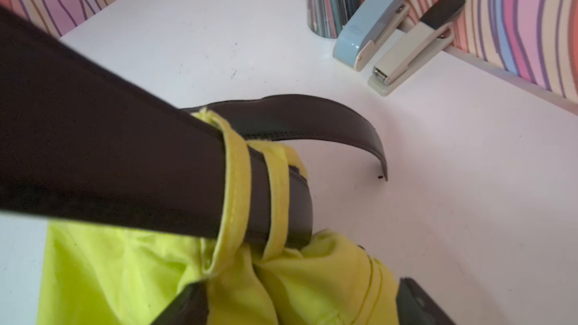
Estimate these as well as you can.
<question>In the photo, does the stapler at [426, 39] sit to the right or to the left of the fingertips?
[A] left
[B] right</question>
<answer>[B] right</answer>
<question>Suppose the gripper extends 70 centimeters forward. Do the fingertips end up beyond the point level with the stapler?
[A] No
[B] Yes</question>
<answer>[B] Yes</answer>
